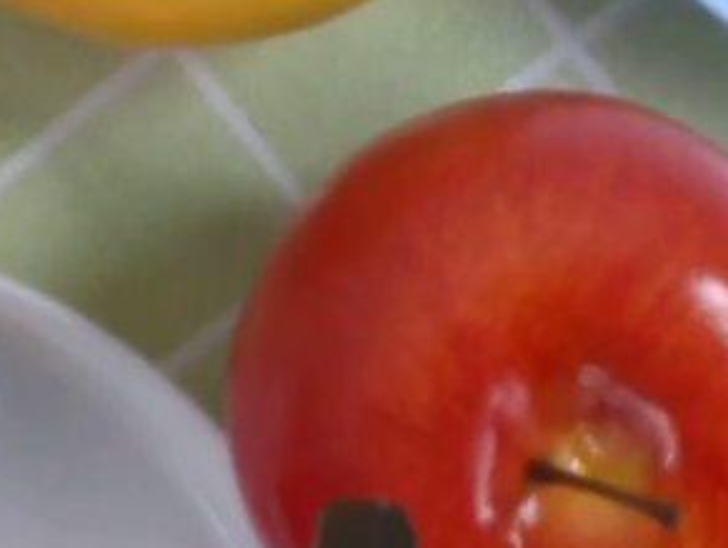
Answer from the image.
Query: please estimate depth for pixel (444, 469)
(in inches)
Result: 6.8
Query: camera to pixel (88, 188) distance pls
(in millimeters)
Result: 234
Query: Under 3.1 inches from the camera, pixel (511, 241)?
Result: no
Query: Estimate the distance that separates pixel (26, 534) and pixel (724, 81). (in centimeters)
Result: 12.9
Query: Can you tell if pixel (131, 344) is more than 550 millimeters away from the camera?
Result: no
